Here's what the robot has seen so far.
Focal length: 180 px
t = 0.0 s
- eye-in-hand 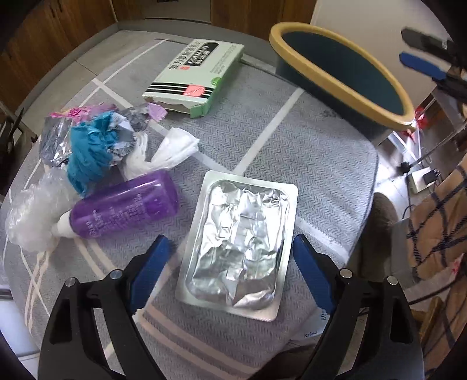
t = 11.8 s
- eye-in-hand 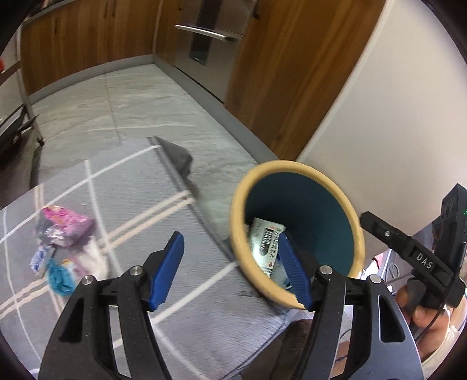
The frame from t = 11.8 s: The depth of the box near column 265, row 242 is 37.1 centimetres.
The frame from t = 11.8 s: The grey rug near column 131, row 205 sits 23.5 centimetres from the camera.
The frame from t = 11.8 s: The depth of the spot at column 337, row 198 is 32.0 centimetres.
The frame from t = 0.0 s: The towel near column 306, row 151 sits 14.2 centimetres from the camera.
